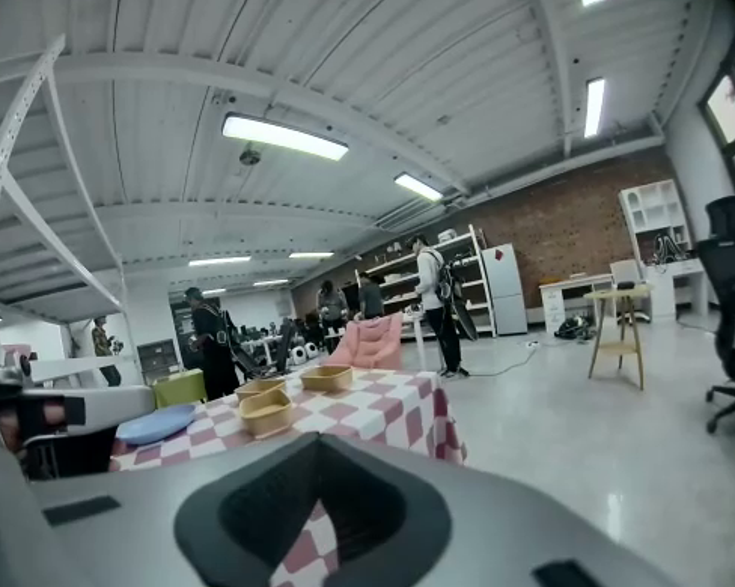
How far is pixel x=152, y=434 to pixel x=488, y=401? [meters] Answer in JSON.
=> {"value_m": 2.22}
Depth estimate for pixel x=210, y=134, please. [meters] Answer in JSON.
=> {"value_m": 1.64}
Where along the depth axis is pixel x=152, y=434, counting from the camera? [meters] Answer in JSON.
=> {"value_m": 0.32}
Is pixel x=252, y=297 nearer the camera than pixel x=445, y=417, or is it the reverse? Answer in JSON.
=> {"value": "pixel x=445, y=417"}
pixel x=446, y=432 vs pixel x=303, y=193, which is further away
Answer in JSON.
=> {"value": "pixel x=303, y=193"}
